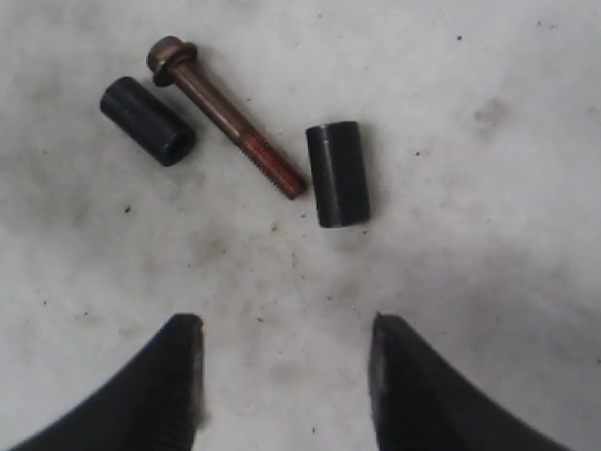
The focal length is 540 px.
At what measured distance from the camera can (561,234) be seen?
17.1cm

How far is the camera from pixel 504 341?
0.181m

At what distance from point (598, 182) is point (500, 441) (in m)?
0.119

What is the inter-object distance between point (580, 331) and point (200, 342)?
0.123m

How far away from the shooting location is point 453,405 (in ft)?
0.274

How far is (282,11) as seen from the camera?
0.631 ft

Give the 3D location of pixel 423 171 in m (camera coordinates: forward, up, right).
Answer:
(0.183, 0.018, 0.041)

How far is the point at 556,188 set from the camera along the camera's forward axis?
0.170 metres

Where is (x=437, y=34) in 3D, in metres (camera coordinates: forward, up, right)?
(0.176, 0.062, 0.045)

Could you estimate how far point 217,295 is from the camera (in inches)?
8.48

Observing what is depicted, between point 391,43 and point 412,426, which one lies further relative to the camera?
point 391,43

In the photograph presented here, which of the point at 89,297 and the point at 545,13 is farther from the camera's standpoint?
the point at 89,297

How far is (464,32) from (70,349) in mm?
206

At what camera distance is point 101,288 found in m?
0.234

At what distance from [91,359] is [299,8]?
0.559 ft

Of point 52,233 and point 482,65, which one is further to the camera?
point 52,233

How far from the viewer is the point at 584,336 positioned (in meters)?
0.173

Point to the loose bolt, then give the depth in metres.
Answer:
[226, 112], 0.194 metres
